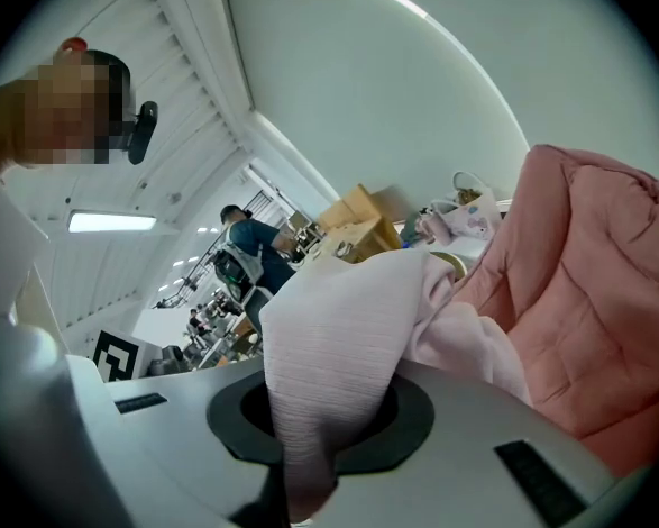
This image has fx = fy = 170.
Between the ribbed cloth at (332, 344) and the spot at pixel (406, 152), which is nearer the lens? The ribbed cloth at (332, 344).
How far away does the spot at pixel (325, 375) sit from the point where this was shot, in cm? 6.9 centimetres.
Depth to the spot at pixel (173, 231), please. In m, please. 2.262 metres.
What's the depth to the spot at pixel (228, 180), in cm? 248.8 centimetres.
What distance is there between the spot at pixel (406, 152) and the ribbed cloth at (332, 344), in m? 1.142 metres.
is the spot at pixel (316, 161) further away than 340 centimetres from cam No.
